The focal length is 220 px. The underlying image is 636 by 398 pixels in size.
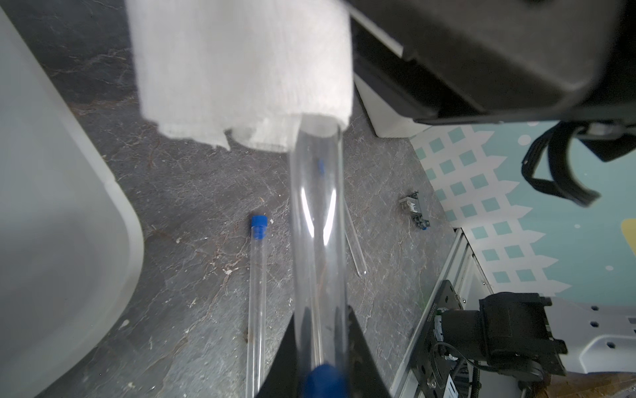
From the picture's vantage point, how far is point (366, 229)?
0.34m

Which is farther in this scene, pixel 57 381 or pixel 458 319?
pixel 458 319

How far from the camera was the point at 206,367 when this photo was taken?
0.541 feet

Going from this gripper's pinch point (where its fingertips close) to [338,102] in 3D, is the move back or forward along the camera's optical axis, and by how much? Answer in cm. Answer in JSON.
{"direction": "back", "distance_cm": 3.9}

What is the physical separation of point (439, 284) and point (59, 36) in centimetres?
57.7

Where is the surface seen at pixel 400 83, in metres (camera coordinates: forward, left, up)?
(0.078, -0.028, 0.036)

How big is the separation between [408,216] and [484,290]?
1.082ft

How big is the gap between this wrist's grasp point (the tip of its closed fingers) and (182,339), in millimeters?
131

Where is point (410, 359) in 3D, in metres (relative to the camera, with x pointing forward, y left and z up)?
(0.309, -0.126, -0.216)

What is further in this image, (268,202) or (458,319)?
(458,319)

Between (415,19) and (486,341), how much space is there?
387mm

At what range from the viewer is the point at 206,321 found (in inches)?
6.87

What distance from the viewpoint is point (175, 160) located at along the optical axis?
19.9 centimetres

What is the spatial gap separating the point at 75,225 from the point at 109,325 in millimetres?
88

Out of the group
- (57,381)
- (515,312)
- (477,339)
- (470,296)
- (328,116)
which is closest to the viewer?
(328,116)

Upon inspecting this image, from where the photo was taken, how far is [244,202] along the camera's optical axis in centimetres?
22.8

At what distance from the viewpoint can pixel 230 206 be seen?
0.22 metres

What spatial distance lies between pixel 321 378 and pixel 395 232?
1.158 feet

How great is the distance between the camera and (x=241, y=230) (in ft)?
0.71

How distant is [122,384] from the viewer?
0.14 metres

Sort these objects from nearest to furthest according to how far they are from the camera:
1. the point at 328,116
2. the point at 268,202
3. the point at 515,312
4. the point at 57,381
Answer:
the point at 328,116 < the point at 57,381 < the point at 268,202 < the point at 515,312

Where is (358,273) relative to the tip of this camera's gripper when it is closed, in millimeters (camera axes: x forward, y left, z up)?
(202, -50, -49)

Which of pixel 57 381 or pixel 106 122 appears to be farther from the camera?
pixel 106 122

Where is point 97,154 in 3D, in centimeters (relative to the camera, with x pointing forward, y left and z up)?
(11.5, 11.6, 1.9)

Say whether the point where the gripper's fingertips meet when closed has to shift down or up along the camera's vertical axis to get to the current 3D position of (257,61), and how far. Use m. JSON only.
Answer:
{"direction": "up", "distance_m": 0.078}

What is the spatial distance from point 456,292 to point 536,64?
0.53 metres

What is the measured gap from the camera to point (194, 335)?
0.548 ft
